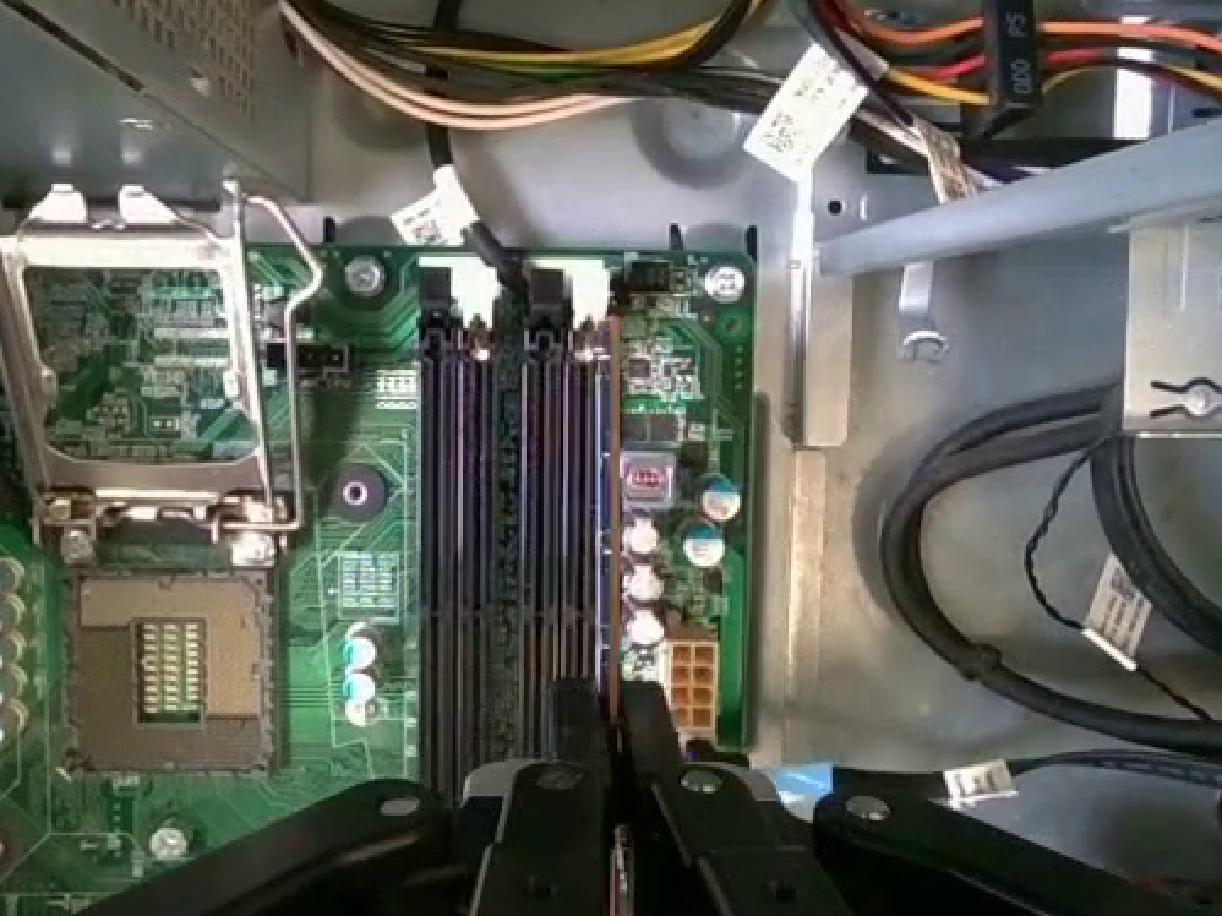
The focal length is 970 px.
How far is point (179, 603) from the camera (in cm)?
19.6
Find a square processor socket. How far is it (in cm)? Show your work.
Pixel: (167, 667)
Opposite edges: (72, 672), (268, 672)
Apparent size = 268 - 72 = 196 px
Actual size ≈ 4.0 cm
Distance from the camera = focal length · actual size / apparent size = 970 · 4.0 / 196 = 19.8 cm
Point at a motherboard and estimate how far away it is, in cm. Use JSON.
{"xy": [15, 716], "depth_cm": 19.5}
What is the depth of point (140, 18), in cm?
11.0
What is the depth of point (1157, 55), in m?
0.182
